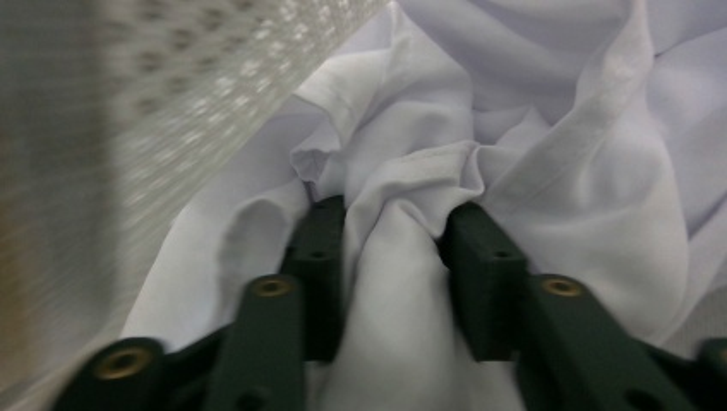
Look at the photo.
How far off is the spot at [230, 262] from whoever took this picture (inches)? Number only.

4.4

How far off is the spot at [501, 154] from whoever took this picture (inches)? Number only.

4.4

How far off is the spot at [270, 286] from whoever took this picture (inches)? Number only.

2.9

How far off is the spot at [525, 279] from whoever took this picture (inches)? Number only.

3.0

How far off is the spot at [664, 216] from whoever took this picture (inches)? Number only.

4.2

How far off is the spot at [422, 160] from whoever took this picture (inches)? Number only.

4.2

